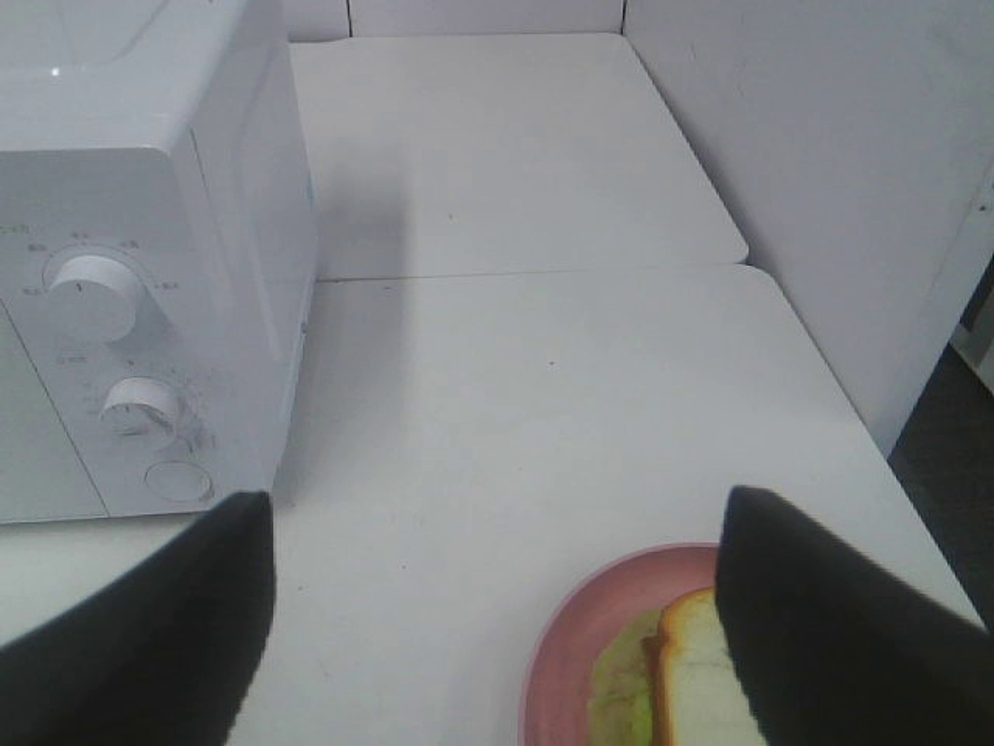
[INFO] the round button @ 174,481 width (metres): 0.035
